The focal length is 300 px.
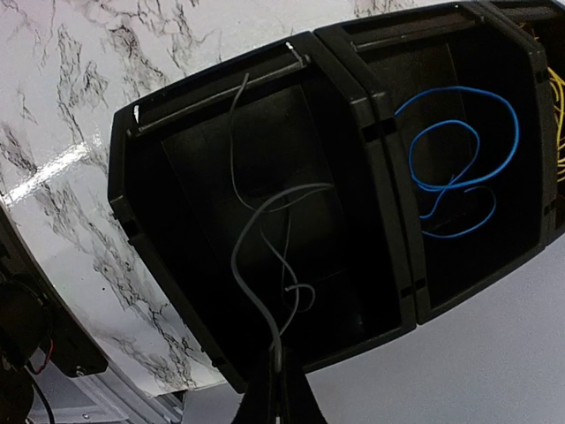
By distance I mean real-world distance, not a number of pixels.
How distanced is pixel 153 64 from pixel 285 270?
0.173m

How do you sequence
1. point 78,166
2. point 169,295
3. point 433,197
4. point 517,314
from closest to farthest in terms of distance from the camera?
point 169,295 < point 78,166 < point 433,197 < point 517,314

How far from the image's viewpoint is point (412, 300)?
0.508 feet

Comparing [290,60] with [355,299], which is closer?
[290,60]

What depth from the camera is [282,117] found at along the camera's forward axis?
190 millimetres

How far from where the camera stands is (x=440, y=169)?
21.3cm

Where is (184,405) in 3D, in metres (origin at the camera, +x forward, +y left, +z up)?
(0.310, 0.112, -0.241)

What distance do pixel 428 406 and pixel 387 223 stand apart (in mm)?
210

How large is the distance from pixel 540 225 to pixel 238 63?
0.720 feet

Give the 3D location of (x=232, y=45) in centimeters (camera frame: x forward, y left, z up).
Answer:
(17.3, 2.7, 10.4)

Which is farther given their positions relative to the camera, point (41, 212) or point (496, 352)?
point (496, 352)

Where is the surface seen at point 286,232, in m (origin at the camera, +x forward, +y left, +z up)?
(0.217, -0.008, -0.016)

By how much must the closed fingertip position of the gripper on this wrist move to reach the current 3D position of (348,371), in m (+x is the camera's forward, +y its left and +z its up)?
(0.194, -0.077, -0.120)

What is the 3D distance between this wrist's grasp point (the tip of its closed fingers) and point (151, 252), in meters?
0.075

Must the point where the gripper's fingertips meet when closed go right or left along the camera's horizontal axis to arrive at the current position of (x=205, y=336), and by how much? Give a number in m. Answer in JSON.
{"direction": "left", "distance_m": 0.038}

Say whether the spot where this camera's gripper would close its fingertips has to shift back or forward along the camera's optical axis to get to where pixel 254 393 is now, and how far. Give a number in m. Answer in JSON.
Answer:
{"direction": "back", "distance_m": 0.025}

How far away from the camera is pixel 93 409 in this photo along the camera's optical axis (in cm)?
27.9

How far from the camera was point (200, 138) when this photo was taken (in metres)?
0.189

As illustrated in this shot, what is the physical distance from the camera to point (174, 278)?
0.136m

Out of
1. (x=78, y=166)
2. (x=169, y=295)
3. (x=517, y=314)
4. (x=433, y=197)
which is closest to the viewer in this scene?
(x=169, y=295)

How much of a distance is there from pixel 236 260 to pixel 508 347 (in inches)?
11.05

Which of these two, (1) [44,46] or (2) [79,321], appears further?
(2) [79,321]

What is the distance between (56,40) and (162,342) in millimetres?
261

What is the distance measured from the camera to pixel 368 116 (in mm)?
119

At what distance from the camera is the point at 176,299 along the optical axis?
0.457 feet

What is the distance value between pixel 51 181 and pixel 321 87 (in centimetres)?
20.1

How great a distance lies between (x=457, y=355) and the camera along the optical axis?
9.64 inches
